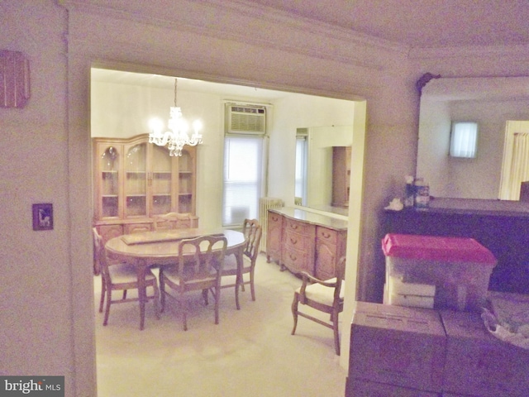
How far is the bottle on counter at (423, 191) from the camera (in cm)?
245.5
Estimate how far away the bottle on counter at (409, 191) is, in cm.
250.0
